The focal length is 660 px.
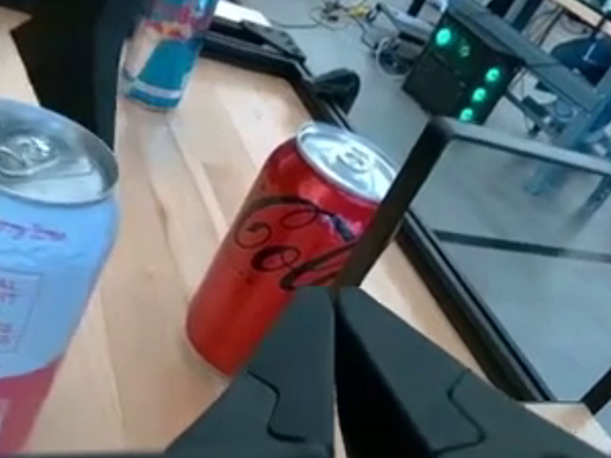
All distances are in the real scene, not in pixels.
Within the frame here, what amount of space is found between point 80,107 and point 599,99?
3.312 metres

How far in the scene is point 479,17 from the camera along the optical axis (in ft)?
11.516

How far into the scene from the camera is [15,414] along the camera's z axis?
8.32 inches

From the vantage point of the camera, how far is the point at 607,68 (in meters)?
3.304

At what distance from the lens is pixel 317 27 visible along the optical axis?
378.1cm

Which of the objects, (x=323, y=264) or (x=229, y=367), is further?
(x=229, y=367)

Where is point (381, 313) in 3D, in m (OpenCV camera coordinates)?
(0.010, 0.012, 0.095)

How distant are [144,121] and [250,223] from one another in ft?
0.758

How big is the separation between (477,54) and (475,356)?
318.7cm

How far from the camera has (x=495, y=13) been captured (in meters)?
3.740

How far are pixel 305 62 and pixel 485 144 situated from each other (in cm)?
50.6

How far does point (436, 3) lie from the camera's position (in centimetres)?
400.1

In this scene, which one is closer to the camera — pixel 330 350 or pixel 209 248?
pixel 330 350

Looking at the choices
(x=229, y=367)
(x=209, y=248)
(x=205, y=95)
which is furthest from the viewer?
(x=205, y=95)

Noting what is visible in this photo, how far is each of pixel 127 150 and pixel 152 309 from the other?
0.149 m

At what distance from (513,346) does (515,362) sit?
1.7 centimetres

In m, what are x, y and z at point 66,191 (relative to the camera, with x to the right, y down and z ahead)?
(-0.068, -0.011, 0.185)

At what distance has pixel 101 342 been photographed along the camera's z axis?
1.028 ft

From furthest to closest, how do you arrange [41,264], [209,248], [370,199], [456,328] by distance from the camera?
[456,328] > [209,248] > [370,199] > [41,264]

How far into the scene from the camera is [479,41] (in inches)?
132.89

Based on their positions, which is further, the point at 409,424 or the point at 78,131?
the point at 78,131

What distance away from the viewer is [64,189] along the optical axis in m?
0.185

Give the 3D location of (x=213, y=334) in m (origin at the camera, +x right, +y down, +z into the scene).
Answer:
(-0.046, 0.052, 0.326)
